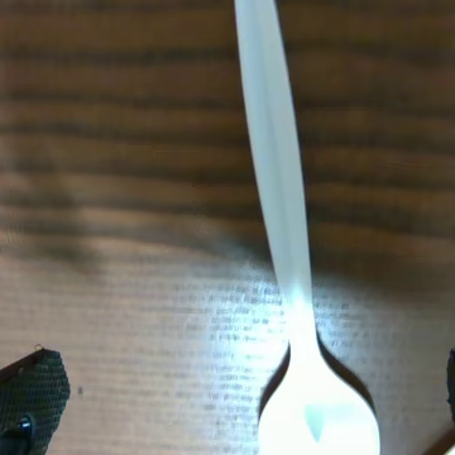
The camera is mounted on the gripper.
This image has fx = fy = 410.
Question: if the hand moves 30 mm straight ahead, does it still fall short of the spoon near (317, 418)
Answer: no

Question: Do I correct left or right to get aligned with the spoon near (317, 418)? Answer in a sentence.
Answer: Relative to the gripper, the spoon near (317, 418) is on the right.

